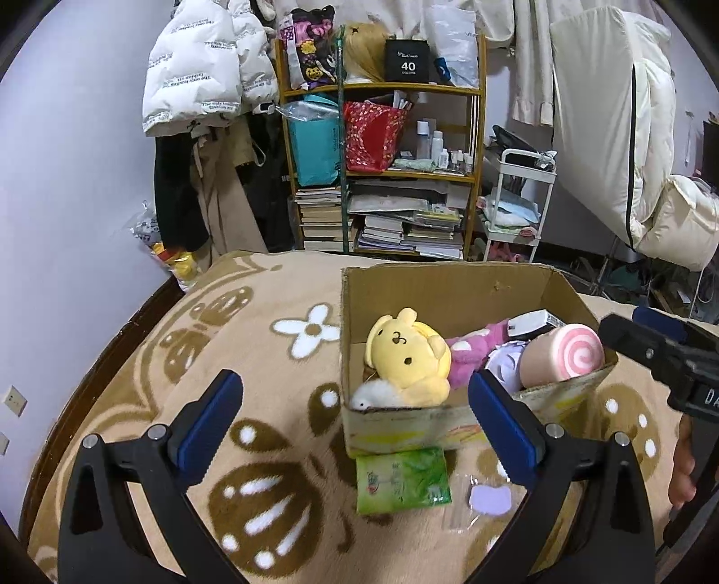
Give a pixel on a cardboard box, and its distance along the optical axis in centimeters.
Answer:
(405,288), 27.3 centimeters

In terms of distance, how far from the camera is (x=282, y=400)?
0.27 meters

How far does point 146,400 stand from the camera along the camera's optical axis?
27.0cm

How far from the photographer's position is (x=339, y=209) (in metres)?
0.98

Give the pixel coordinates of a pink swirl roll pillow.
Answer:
(564,355)

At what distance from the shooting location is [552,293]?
26.5cm

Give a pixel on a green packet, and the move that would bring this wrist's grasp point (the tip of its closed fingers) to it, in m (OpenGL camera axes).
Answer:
[400,481], offset (0.036, -0.115, -0.052)

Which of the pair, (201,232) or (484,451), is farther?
(201,232)

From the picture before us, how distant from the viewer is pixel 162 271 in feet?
3.34

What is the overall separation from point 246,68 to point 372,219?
2.406 ft

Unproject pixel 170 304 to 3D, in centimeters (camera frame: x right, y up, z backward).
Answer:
(-85.0, -5.1, -107.1)

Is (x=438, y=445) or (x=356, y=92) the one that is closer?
(x=438, y=445)

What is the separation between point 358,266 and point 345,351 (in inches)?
13.09

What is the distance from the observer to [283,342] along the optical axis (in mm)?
332

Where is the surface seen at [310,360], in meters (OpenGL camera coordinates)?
(-0.051, -0.077, -0.310)

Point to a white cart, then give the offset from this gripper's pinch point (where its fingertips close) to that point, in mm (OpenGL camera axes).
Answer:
(517, 211), offset (545, 309, -661)

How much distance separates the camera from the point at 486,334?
0.27 m

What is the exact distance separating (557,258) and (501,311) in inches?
49.95

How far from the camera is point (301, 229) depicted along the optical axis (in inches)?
42.92

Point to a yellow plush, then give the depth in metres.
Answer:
(407, 355), 0.230 metres

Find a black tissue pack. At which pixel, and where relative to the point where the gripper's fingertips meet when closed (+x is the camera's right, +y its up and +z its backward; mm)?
[533,321], offset (169, 8, -93)

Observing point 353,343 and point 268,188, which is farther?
point 268,188

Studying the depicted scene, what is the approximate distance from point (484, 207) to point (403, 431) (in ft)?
2.91
